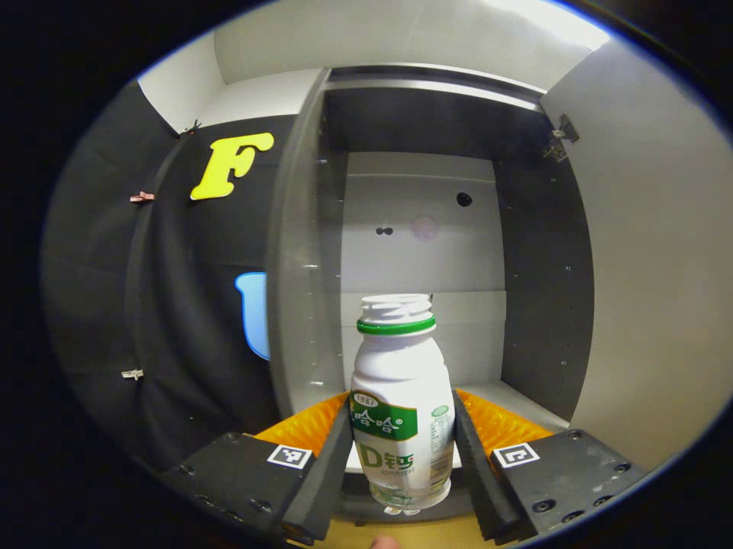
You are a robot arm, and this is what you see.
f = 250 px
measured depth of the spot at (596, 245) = 0.202 m.
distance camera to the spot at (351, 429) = 0.113 m.
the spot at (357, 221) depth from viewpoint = 0.506 m.
